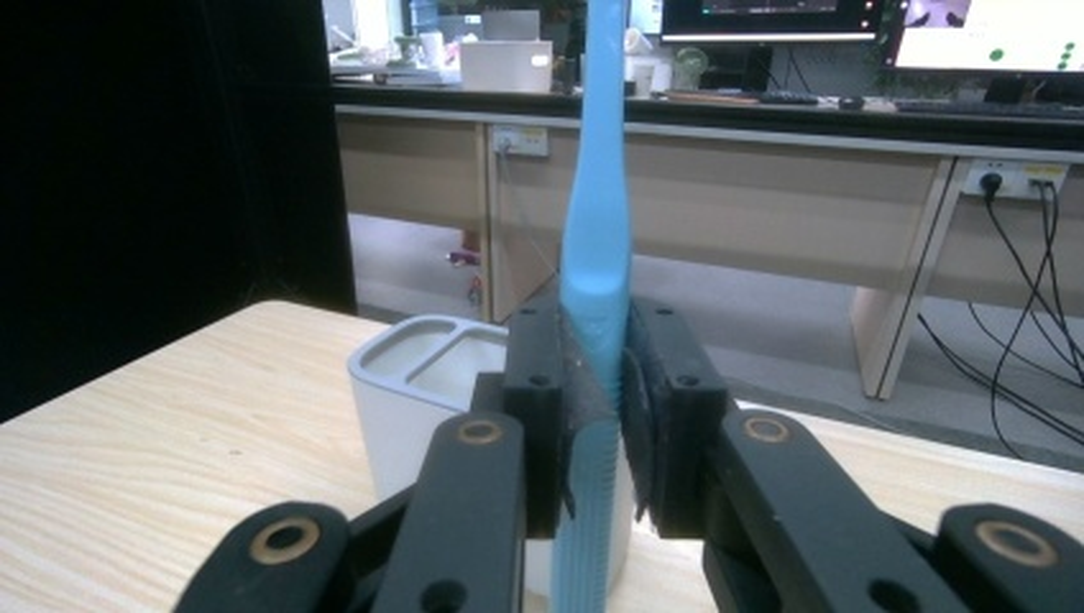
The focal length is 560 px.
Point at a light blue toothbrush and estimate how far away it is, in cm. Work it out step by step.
Pixel: (596, 249)
Edge pixels: (564, 305), (628, 308)
Size in pixels = sqrt((628 - 564)^2 + (308 - 305)^2) = 64 px
Actual size: about 1.1 cm
Distance = focal length * actual size / size in pixels = 560 * 1.1 / 64 = 9.6 cm
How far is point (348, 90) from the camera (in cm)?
129.3
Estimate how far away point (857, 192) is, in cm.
133.9
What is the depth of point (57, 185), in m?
1.04
